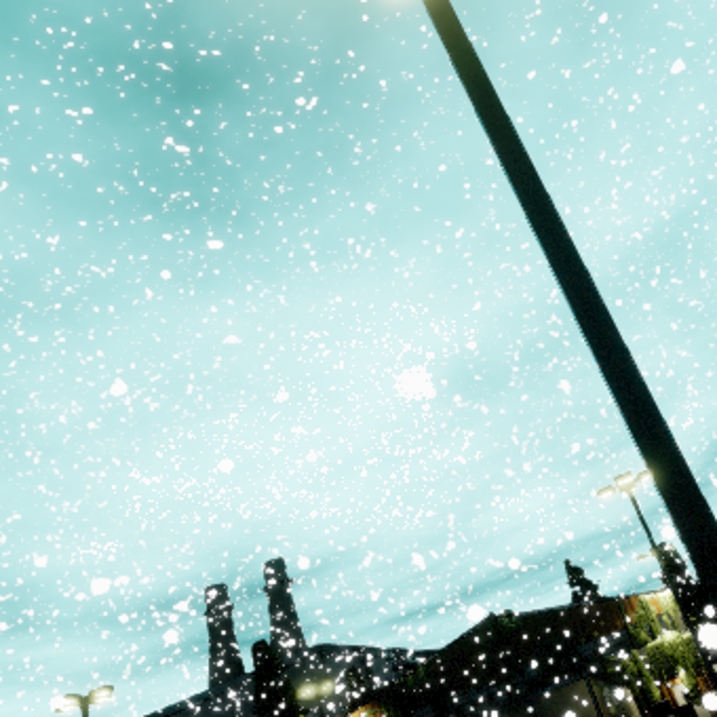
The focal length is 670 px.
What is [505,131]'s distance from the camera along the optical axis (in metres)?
4.33

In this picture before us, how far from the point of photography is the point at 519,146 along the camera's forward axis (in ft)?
13.9

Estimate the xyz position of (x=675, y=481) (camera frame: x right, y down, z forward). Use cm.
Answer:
(154, 59, 300)

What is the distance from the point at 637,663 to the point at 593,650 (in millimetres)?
2903

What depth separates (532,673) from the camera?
42335 mm

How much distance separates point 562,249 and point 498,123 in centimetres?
113

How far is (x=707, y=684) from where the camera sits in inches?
1466

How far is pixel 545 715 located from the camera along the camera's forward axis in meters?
27.6

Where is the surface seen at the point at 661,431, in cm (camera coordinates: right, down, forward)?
(152, 36, 312)

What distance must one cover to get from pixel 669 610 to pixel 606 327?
144 feet

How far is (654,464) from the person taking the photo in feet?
10.1

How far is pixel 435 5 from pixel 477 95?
1076 millimetres

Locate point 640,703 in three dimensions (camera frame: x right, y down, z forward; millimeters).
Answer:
(17332, 21013, 38346)

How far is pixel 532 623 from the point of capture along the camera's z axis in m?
43.4

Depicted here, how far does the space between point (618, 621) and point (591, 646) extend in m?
2.41

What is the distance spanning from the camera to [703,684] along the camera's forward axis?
36.7 metres

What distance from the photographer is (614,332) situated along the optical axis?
11.3 ft
